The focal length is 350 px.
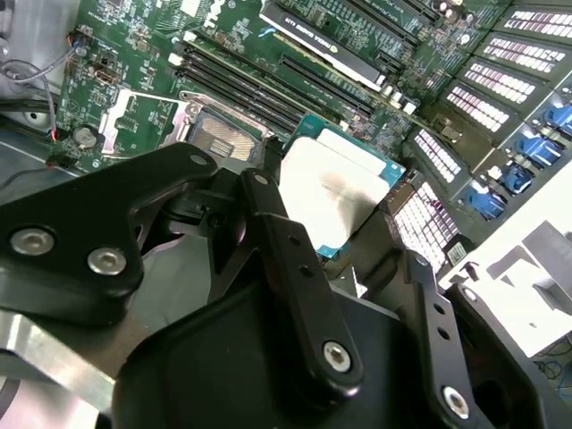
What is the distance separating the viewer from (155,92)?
30.1 centimetres

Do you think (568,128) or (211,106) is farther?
(211,106)

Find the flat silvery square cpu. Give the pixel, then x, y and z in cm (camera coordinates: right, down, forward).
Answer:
(334,192), at (2.1, -0.9, 15.2)

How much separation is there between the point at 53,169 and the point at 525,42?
393 mm

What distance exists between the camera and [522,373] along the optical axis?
0.088 m

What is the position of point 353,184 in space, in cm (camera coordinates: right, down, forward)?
(2.9, -1.2, 14.9)

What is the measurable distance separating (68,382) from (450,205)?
0.248 metres

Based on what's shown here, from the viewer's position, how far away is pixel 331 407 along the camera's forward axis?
62mm

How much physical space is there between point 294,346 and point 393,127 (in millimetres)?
285

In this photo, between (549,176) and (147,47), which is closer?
(549,176)

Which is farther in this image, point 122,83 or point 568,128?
point 122,83

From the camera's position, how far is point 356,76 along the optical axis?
224mm

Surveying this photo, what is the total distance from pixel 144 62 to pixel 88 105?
67 mm

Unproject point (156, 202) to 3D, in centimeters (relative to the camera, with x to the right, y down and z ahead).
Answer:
(-3.3, -0.3, 9.0)

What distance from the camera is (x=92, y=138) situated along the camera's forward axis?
1.046 feet

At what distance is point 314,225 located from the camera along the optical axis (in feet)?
0.497

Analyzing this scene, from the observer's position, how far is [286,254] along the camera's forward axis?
0.272ft

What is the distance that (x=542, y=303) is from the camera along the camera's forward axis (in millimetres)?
453
